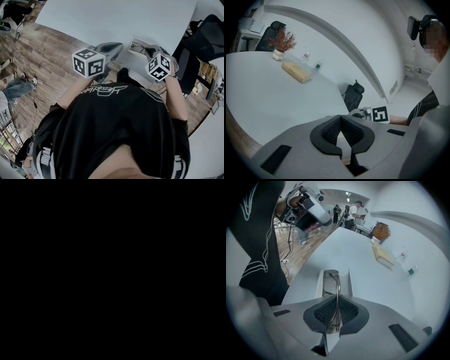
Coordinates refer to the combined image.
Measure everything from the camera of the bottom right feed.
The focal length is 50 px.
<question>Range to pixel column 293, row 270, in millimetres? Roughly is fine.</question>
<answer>843 mm</answer>
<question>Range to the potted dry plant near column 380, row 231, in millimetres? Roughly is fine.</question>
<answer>372 mm</answer>
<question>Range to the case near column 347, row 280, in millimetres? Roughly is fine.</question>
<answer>174 mm</answer>
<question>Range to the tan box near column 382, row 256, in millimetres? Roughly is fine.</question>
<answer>285 mm</answer>
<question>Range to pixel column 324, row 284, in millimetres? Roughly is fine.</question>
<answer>152 mm</answer>
